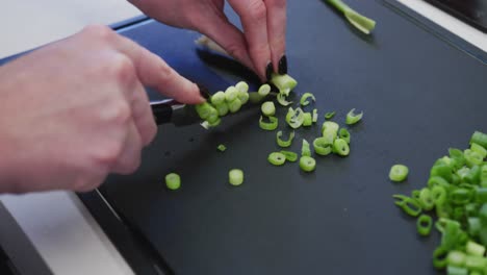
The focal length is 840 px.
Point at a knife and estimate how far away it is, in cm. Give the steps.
Location: (184, 110)
Endpoints: (153, 114), (275, 94)
Size in the image = sqrt((275 - 153)**2 + (114 - 94)**2) = 124 px
True size ~ 11.1 cm
Depth = focal length * true size / size in the image = 840 * 11.1 / 124 = 75.2 cm
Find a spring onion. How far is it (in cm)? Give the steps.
Location: (408, 204)
Endpoints: (392, 196), (420, 211)
Size in the image = sqrt((420 - 392)**2 + (211 - 196)**2) = 32 px
True size ~ 2.7 cm
Depth = focal length * true size / size in the image = 840 * 2.7 / 32 = 70.9 cm
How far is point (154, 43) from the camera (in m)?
0.861
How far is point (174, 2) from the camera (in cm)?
82.3
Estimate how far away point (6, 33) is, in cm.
88.3
